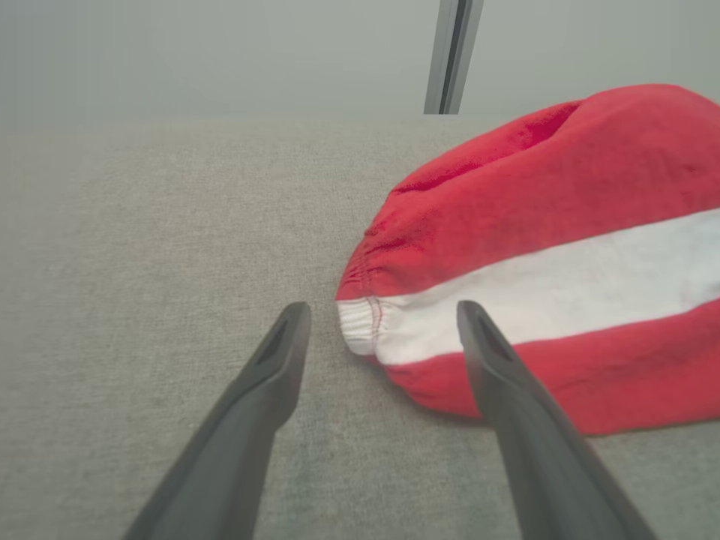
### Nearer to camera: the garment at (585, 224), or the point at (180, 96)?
The garment at (585, 224).

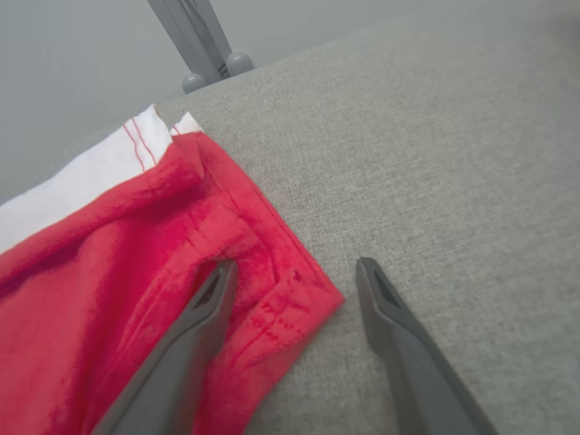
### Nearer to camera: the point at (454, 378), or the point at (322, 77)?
The point at (454, 378).

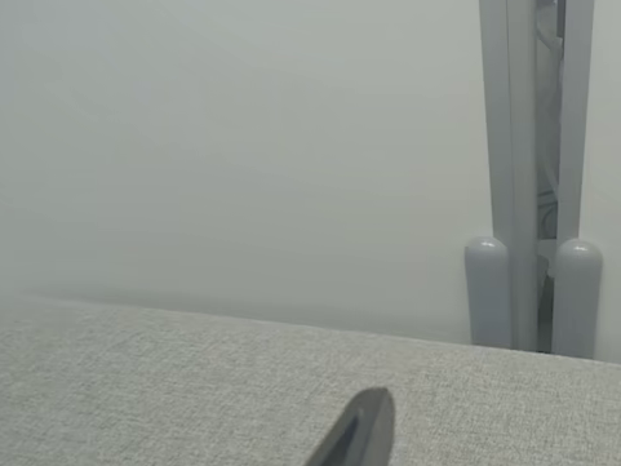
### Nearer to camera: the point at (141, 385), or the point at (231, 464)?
The point at (231, 464).

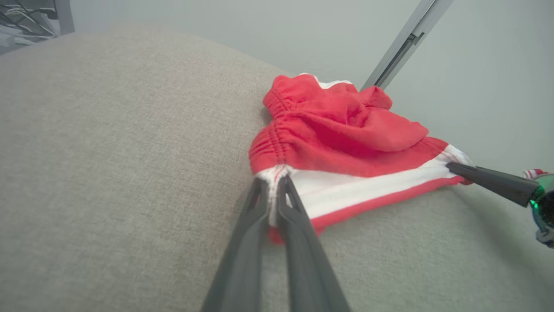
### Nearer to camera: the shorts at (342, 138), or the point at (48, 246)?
The point at (48, 246).

